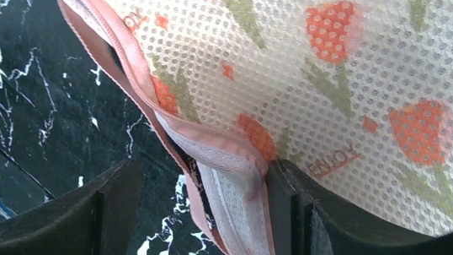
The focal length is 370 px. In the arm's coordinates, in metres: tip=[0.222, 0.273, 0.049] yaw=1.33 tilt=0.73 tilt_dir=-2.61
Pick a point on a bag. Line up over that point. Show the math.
Bag: at (352, 46)
Where the gripper would land: (202, 165)
Gap right in the image ≈ 0.050 m
Gap up in the image ≈ 0.051 m
Image right, in the arm's axes = (cos(yaw), sin(yaw)) = (cos(1.33), sin(1.33)) = (0.238, 0.971)
Image up, in the arm's axes = (-sin(yaw), cos(yaw)) = (-0.971, 0.238)
Move = gap right · image right + gap up · image up = 0.050 · (0.238, 0.971) + 0.051 · (-0.971, 0.238) = (-0.038, 0.061) m
Target = tip + move = (0.222, 0.273) + (-0.038, 0.061) = (0.184, 0.334) m
Distance to move = √((-0.038)² + 0.061²) = 0.072 m
Lined up before the move (within 0.02 m)? 0.072 ≥ 0.02, so no
